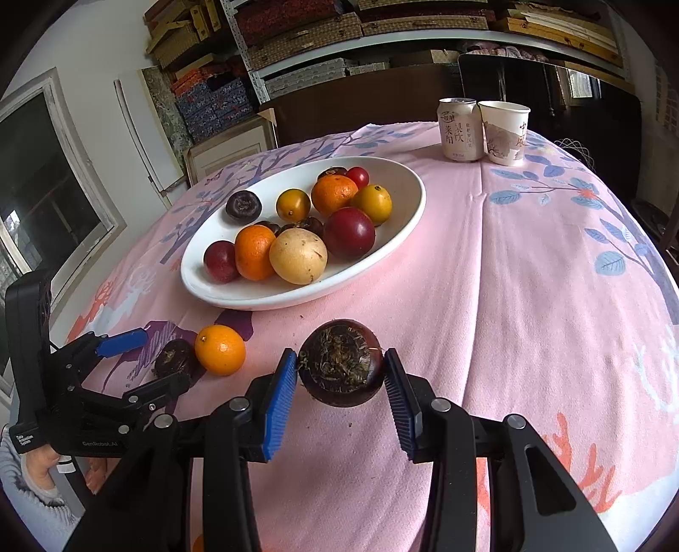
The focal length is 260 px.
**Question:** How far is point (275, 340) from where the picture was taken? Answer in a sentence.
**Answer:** The camera sees point (275, 340) at a depth of 7.3 in.

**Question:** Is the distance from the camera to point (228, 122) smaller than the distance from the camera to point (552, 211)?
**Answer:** no

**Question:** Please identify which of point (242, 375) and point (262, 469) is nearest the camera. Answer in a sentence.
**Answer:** Between point (242, 375) and point (262, 469), the lens is nearest to point (262, 469).

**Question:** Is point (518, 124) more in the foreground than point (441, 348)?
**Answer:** no

